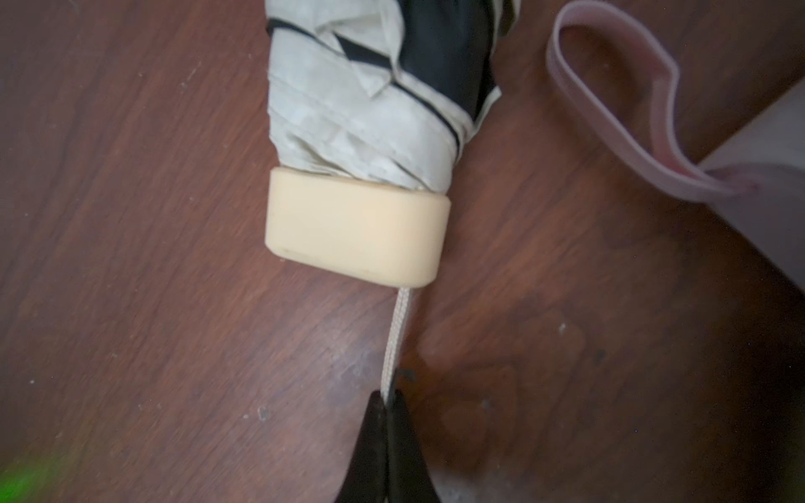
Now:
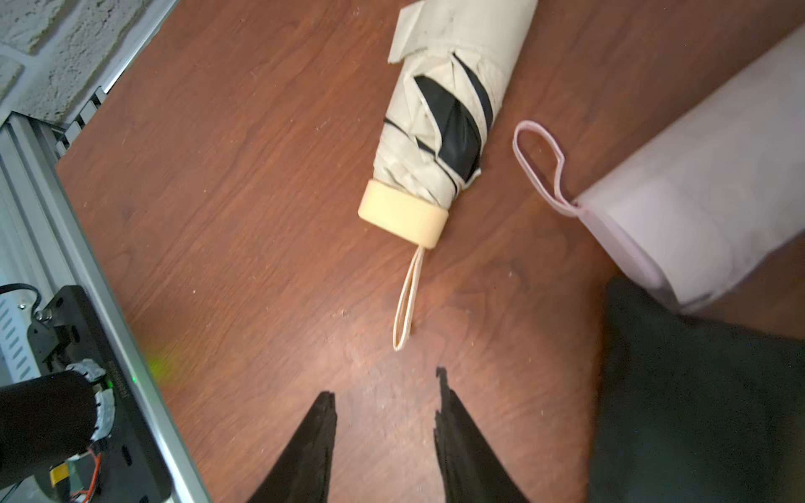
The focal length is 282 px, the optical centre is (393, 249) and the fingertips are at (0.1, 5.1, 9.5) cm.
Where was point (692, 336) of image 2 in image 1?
out of view
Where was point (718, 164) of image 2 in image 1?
out of view
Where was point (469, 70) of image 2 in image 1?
out of view
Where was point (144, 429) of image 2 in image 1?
out of view
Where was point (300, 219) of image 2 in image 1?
[173, 250]
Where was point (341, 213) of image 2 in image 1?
[238, 233]
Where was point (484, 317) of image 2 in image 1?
[516, 413]
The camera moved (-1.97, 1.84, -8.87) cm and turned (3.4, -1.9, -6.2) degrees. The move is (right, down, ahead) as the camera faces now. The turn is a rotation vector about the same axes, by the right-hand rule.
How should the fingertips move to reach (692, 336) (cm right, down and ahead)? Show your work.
In image 1: out of view, so can't triangulate
Depth by eye ≈ 12.8 cm
Right of the camera ≈ 13.6 cm
Down from the camera ≈ 3.7 cm
Offset = (right, down, depth) − fingertips = (13.6, 3.7, 12.8) − (0.1, 5.1, 9.5) = (13.5, -1.4, 3.3) cm
Between the fingers? no
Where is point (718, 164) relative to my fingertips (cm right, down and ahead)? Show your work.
In image 1: out of view, so can't triangulate
Depth by eye ≈ 11.7 cm
Right of the camera ≈ 13.5 cm
Down from the camera ≈ -3.3 cm
Offset = (right, down, depth) − fingertips = (13.5, -3.3, 11.7) − (0.1, 5.1, 9.5) = (13.4, -8.4, 2.2) cm
Between the fingers? no
